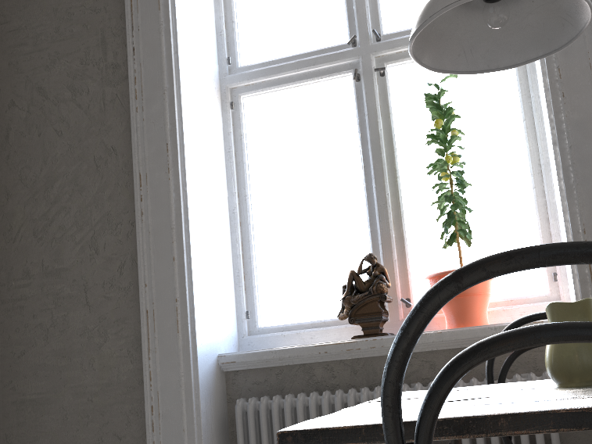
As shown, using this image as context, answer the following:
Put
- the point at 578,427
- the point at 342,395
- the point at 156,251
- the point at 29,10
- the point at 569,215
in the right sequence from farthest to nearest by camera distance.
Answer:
the point at 29,10, the point at 156,251, the point at 342,395, the point at 569,215, the point at 578,427

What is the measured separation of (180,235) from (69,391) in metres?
0.75

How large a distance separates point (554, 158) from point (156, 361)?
159cm

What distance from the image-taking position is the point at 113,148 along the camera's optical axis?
285 centimetres

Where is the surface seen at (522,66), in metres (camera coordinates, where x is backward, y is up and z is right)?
(-2.73, 0.62, 0.90)

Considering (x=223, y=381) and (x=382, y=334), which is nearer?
(x=382, y=334)

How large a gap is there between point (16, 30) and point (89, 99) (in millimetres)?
523

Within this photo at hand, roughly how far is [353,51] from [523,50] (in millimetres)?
1455

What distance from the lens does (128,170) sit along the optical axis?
9.21 feet

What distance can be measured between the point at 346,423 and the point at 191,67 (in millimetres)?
2155

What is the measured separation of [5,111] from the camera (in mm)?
3068

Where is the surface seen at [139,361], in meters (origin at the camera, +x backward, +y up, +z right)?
(-2.65, -0.53, -0.59)

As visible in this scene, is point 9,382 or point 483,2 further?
point 9,382

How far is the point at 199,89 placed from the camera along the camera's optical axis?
2943mm

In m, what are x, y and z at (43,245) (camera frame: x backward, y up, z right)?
(-2.89, -0.10, -1.02)

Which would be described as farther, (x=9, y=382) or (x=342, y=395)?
(x=9, y=382)

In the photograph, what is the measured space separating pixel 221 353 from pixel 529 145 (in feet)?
4.77

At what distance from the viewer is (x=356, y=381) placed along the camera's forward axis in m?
2.57

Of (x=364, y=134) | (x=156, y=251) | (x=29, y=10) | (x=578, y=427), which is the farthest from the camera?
(x=29, y=10)

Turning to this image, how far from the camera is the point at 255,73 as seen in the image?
3.11 m

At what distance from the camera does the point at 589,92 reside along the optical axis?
2.22m

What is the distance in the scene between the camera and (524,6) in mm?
1496

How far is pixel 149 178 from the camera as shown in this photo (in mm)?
2733
